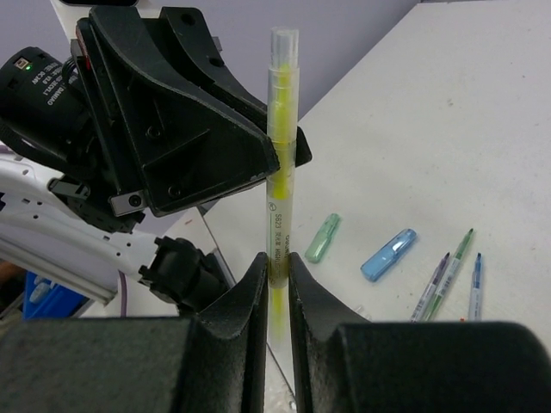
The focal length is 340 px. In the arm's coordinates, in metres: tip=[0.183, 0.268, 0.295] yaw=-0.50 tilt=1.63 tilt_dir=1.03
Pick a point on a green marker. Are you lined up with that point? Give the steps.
Green marker: pixel (452, 268)
Spot straight below the gripper: (451, 401)
Error right in the picture ≈ 0.046 m
Error up in the picture ≈ 0.128 m
Picture right, in the arm's axes = (cos(yaw), sin(yaw)) = (cos(-0.50), sin(-0.50)) = (0.878, -0.479)
Picture up, in the arm's axes = (-sin(yaw), cos(yaw)) = (0.479, 0.878)
Move = error right × picture right + error up × picture up = 0.046 × (0.878, -0.479) + 0.128 × (0.479, 0.878) = (0.102, 0.090) m
Target = tip + move = (0.183, 0.268) + (0.102, 0.090) = (0.285, 0.358) m
Length of the move = √(0.102² + 0.090²) = 0.136 m
Lined up (within 0.02 m)? 0.136 ≥ 0.02, so no
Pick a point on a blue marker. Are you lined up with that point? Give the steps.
Blue marker: pixel (475, 301)
Spot straight below the gripper: (451, 401)
Error right in the picture ≈ 0.055 m
Error up in the picture ≈ 0.085 m
Picture right, in the arm's axes = (cos(yaw), sin(yaw)) = (cos(-0.50), sin(-0.50)) = (0.878, -0.479)
Picture up, in the arm's axes = (-sin(yaw), cos(yaw)) = (0.479, 0.878)
Move = error right × picture right + error up × picture up = 0.055 × (0.878, -0.479) + 0.085 × (0.479, 0.878) = (0.089, 0.048) m
Target = tip + move = (0.183, 0.268) + (0.089, 0.048) = (0.272, 0.316) m
Length of the move = √(0.089² + 0.048²) = 0.101 m
Lined up (within 0.02 m)? 0.101 ≥ 0.02, so no
